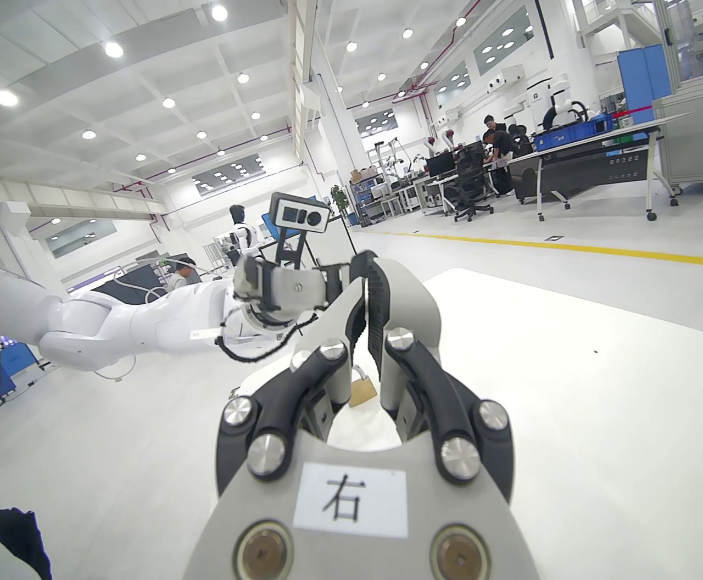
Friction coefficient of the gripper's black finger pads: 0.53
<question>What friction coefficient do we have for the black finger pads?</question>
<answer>0.53</answer>
<question>Is the padlock at (x=362, y=391) further back in the scene than the surface at (x=368, y=29)? Format: JSON</question>
<answer>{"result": false}</answer>
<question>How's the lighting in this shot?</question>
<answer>Bright, from many round ceiling lights</answer>
<question>How far away does the surface at (x=374, y=134) sit from the point where this was shot, in feet? Format: JSON</question>
<answer>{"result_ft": 21.7}</answer>
<question>Between the padlock at (x=362, y=391) and the surface at (x=368, y=29), how far is it, in feet? Format: JSON</question>
<answer>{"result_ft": 19.1}</answer>
<question>Determine whether the surface at (x=241, y=117) is located at a distance greater than 7.7 ft from the camera. Format: JSON</question>
<answer>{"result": true}</answer>
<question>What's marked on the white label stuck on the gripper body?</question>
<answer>It has a single black Chinese character, 右, meaning "right".</answer>
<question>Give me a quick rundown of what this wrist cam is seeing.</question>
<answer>The view looks out over a gripper toward a white tabletop, with a white robot arm reaching in from the left. Behind it is a large, bright white workshop with desks, an office chair, other robots and a few people. A small brass-coloured padlock sits on the table just past the gripper fingers.</answer>
